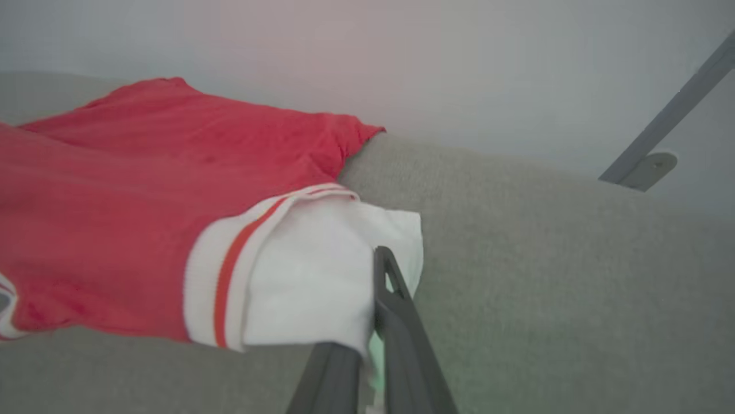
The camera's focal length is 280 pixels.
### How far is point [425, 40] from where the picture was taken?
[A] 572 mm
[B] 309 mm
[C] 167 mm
[B]

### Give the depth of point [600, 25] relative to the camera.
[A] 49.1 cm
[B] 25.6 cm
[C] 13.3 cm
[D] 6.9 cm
[B]

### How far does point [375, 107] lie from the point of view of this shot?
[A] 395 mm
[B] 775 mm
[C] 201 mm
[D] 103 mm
[A]

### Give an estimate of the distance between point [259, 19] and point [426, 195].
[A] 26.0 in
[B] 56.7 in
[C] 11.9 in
[C]

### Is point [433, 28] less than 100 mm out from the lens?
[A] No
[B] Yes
[A]

